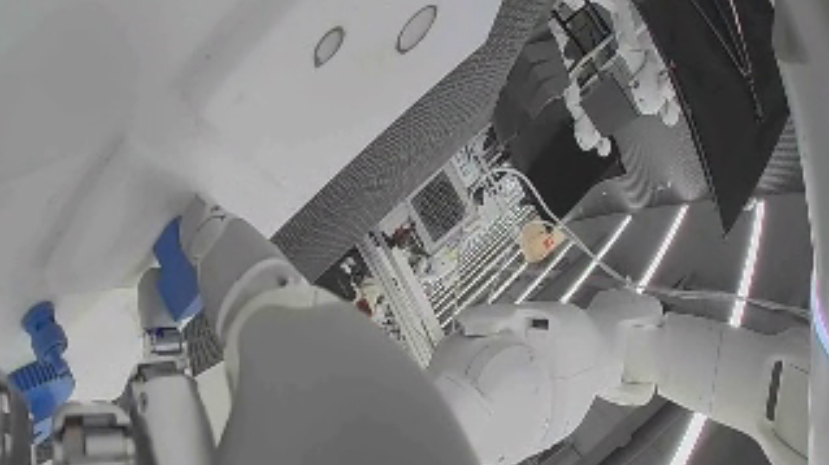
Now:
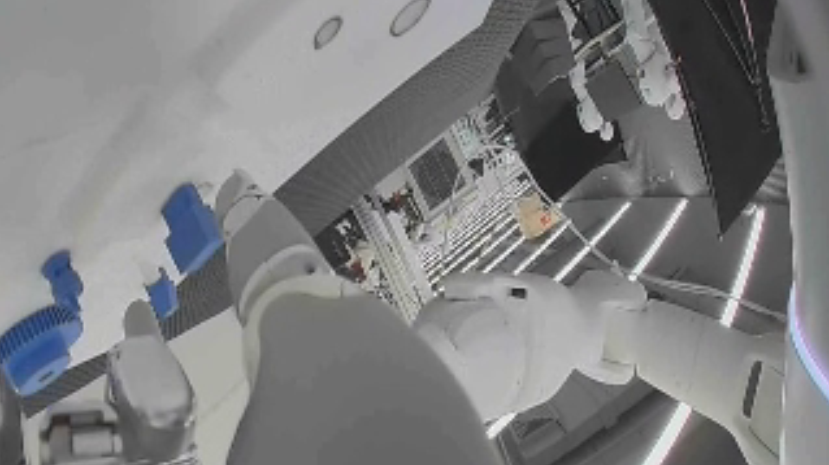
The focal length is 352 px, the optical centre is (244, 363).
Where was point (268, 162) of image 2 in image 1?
[268, 199]
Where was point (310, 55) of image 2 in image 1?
[310, 74]
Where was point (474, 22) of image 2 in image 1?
[477, 41]
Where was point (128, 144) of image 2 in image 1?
[108, 179]
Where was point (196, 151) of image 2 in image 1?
[186, 186]
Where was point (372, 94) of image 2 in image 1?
[377, 121]
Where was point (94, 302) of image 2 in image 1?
[82, 359]
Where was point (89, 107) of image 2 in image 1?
[57, 136]
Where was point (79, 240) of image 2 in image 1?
[61, 289]
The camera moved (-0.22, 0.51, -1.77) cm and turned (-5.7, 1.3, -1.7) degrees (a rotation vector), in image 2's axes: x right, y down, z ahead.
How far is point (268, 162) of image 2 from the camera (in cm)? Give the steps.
Match in image 1: (268, 199)
Lens distortion: too large to triangulate
Estimated depth ≈ 20.4 cm
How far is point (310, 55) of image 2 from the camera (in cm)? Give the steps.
Match in image 1: (310, 74)
Lens distortion: too large to triangulate
Estimated depth ≈ 12.3 cm
